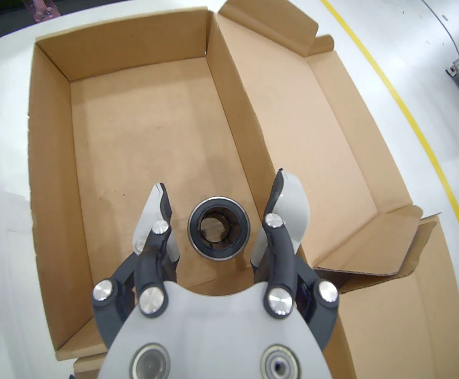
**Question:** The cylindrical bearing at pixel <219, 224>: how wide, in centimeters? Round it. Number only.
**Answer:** 5

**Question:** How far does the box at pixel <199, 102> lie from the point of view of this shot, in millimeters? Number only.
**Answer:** 240

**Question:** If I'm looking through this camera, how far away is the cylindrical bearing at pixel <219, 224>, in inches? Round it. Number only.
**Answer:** 8

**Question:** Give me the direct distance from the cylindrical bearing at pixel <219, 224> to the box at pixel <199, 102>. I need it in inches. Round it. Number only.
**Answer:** 7

